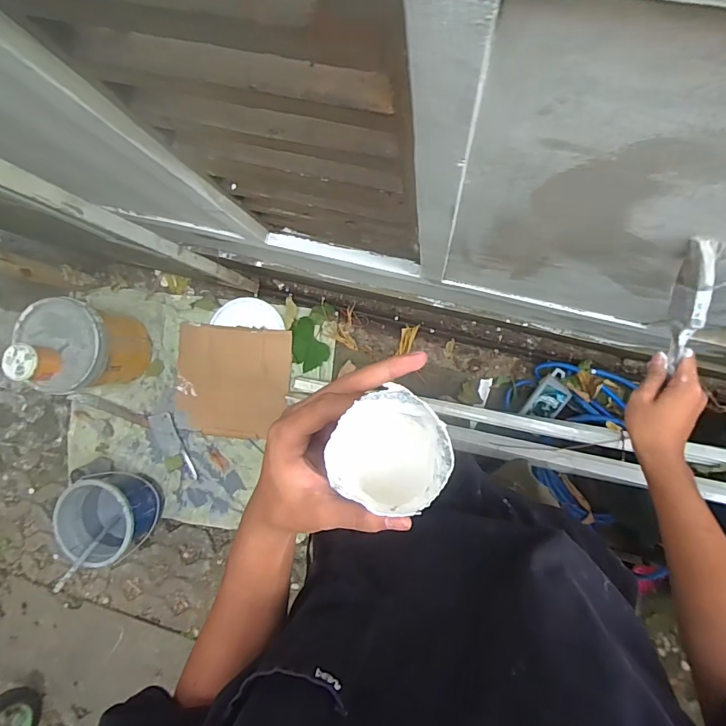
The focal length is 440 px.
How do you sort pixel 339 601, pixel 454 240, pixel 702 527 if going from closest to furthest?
pixel 339 601, pixel 702 527, pixel 454 240

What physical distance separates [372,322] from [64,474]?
129.6 centimetres

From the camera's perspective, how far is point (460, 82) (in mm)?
286

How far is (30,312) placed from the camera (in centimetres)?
137.9

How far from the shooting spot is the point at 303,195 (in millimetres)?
695

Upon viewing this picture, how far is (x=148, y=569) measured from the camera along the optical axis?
1.606 metres

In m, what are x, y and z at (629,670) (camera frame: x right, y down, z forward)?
(0.184, 0.212, 0.306)

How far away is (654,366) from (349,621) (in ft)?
1.524

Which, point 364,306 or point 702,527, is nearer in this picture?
point 702,527

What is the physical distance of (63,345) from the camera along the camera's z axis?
1361 mm

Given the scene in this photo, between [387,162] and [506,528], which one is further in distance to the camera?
[387,162]

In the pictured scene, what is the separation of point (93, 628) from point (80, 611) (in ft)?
0.281

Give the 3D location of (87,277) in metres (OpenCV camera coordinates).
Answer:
(-1.021, -0.319, 1.646)

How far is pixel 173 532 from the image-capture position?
1622 millimetres

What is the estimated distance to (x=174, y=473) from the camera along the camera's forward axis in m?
1.584

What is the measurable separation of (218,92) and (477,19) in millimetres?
309

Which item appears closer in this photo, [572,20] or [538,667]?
[572,20]

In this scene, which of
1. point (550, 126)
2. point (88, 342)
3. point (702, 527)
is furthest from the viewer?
point (88, 342)

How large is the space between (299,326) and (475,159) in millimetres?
1222

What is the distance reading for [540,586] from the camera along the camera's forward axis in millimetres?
360

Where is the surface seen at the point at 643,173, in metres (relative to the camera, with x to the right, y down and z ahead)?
(0.225, -0.153, 0.357)

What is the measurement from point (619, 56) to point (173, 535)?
179.8cm

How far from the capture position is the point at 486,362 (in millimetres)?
1488
